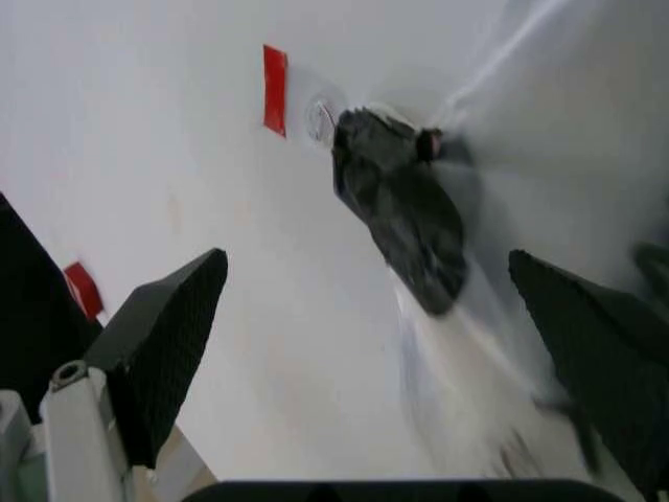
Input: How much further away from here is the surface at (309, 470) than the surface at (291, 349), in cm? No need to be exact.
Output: 9
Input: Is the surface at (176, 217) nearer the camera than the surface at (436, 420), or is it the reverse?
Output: surface at (436, 420)
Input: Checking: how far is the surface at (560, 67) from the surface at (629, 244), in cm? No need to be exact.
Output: 6
